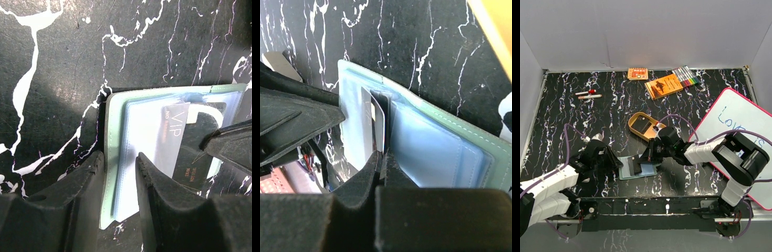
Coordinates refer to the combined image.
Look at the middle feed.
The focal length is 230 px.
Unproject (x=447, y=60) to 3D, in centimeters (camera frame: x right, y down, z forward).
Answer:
(3.1, -3.3, 11.2)

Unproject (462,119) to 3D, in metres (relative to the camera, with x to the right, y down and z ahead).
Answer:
(0.040, -0.003, 0.115)

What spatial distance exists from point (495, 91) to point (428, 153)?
53 mm

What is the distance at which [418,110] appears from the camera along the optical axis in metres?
0.136

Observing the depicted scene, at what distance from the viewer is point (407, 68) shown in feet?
0.453

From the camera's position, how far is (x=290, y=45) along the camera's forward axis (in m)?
0.319

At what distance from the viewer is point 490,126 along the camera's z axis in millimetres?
103

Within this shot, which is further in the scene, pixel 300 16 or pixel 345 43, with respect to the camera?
pixel 300 16

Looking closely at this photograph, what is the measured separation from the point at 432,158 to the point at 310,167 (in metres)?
0.343

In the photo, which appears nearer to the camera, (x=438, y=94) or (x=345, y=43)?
(x=438, y=94)

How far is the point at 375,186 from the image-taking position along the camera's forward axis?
0.087 metres

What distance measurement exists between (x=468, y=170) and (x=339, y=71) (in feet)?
0.484

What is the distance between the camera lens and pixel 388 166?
109 mm

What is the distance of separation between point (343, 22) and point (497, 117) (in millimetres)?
143

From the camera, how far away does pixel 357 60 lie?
18.3 cm

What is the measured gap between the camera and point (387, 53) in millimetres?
150

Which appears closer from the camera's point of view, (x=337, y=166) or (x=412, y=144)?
(x=412, y=144)
